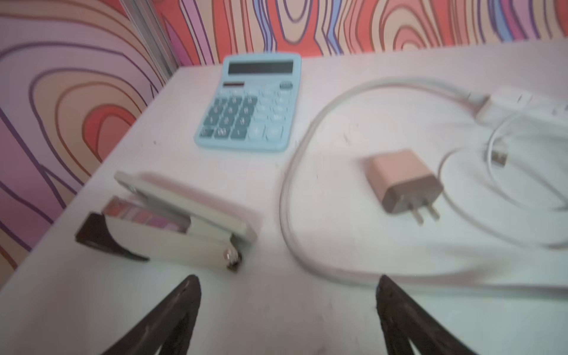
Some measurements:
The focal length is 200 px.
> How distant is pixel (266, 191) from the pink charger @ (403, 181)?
12.0 cm
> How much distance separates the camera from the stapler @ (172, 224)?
15.5 cm
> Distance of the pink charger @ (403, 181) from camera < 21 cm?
yes
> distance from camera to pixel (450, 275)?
13.8 cm
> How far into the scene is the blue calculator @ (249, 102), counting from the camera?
25.4 cm
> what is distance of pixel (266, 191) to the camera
19.7 cm
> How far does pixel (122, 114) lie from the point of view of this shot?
32.8 cm
